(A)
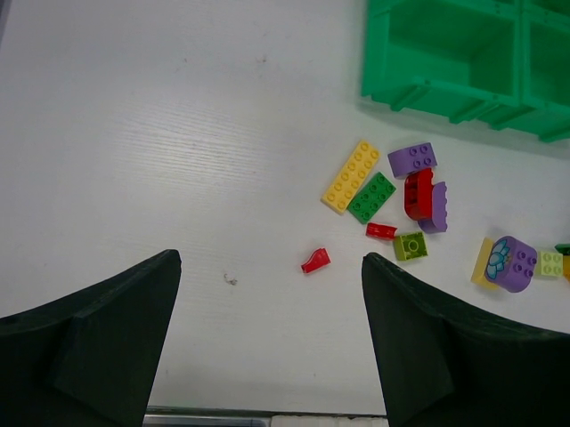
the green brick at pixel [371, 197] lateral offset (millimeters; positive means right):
116
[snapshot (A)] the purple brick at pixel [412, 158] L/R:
right
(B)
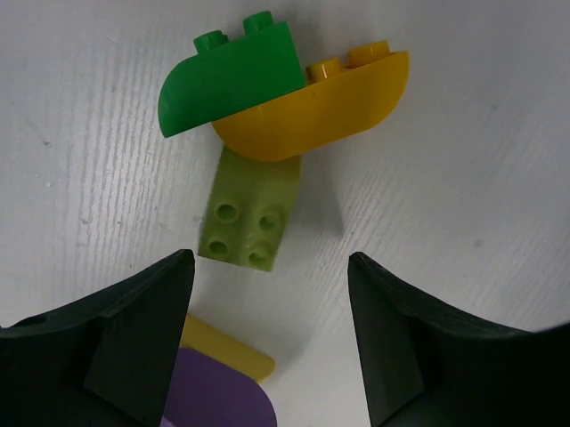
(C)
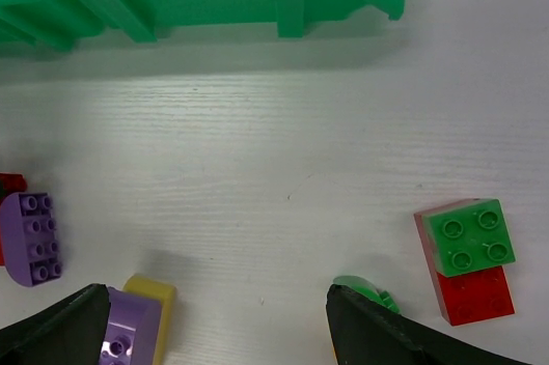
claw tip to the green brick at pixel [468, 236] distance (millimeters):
132
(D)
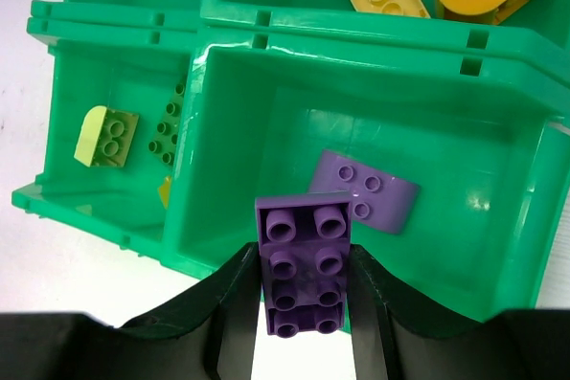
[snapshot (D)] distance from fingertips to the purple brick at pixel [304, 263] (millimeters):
19
